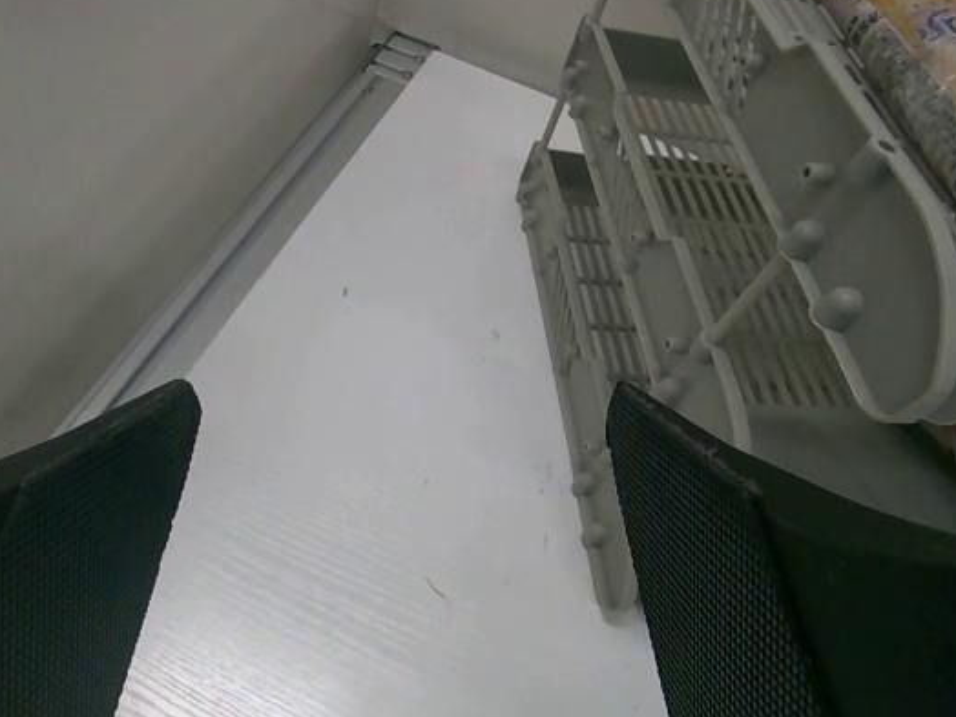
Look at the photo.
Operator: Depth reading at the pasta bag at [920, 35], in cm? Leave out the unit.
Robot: 20.4
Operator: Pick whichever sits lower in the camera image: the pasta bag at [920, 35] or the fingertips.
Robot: the fingertips
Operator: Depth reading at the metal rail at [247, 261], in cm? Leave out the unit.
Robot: 48.0
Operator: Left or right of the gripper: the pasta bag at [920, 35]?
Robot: right
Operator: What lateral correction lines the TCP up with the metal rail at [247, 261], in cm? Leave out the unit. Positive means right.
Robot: -11.7
